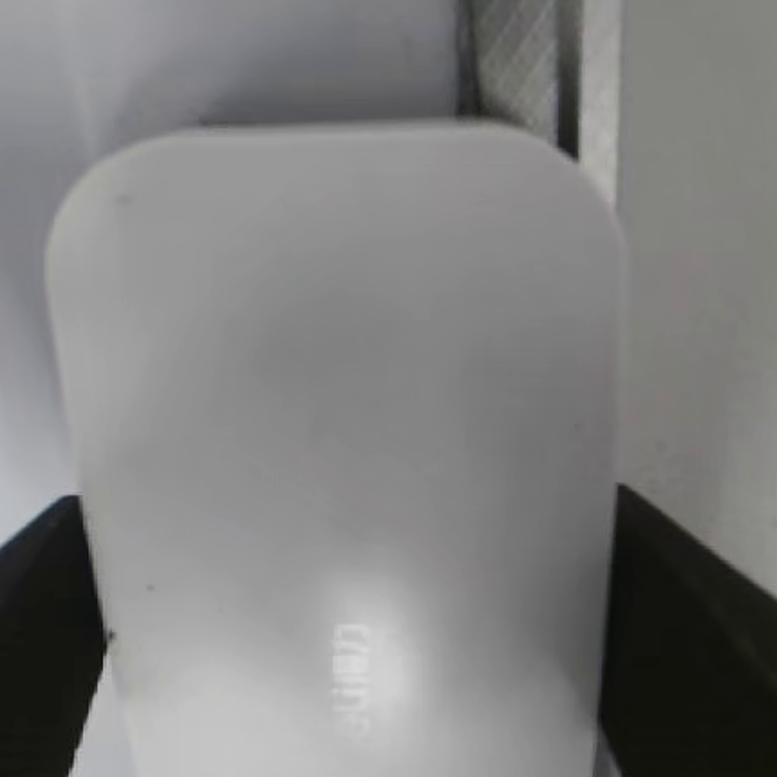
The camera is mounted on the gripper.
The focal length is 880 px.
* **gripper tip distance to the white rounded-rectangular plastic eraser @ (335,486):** 24 mm
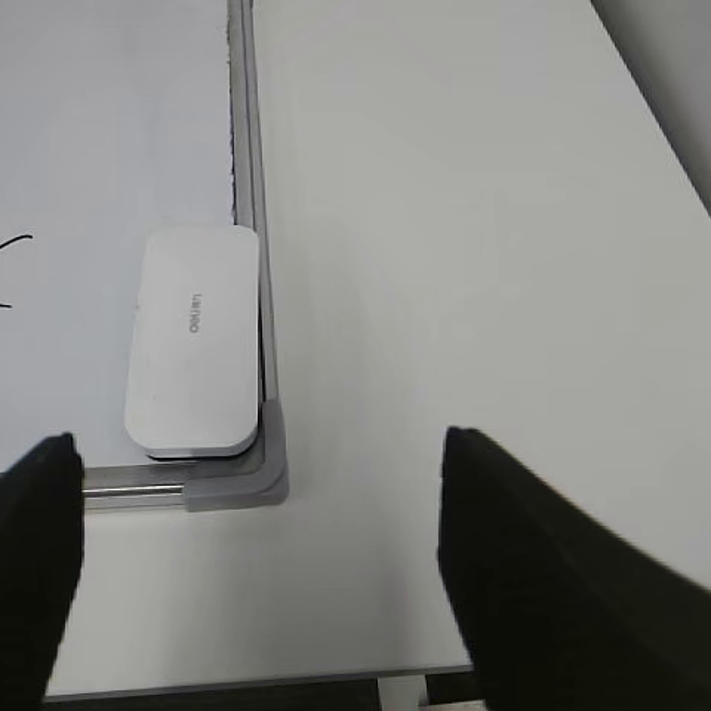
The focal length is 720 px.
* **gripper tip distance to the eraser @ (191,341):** 236 mm
